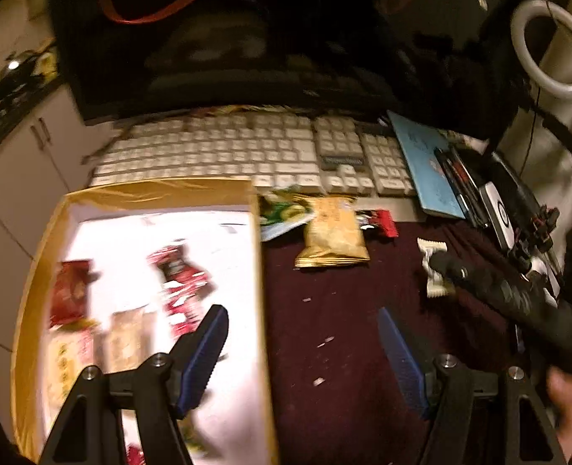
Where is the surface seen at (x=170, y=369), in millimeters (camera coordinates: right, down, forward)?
(-38, 43, 69)

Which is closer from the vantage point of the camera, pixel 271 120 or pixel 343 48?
pixel 343 48

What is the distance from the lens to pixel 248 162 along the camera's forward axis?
281mm

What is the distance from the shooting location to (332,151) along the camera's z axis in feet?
0.990

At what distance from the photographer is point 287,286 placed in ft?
0.737

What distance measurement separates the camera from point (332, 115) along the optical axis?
1.109 feet

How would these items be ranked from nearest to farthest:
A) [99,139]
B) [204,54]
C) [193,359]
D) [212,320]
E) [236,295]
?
[193,359], [212,320], [236,295], [204,54], [99,139]

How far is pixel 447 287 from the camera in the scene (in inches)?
7.83

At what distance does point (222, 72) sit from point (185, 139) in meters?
0.098

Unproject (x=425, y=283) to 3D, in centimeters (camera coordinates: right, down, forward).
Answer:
(14.2, 5.1, 23.3)

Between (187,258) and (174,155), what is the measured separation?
13.1cm

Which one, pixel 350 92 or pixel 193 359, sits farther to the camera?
pixel 350 92

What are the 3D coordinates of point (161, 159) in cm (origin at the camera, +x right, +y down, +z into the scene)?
(-14.8, -8.6, 27.2)

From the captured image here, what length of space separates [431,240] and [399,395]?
7.10 inches

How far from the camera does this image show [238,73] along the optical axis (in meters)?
0.280

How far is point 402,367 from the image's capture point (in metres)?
0.076

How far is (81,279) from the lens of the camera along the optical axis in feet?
0.603

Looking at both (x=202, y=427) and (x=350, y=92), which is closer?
(x=202, y=427)

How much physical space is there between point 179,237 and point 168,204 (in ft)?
0.129

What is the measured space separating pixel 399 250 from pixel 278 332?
0.154 m

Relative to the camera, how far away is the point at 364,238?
0.262 meters

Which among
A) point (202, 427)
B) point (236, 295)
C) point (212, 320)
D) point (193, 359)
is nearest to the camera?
point (193, 359)

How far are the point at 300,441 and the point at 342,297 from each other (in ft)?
0.424
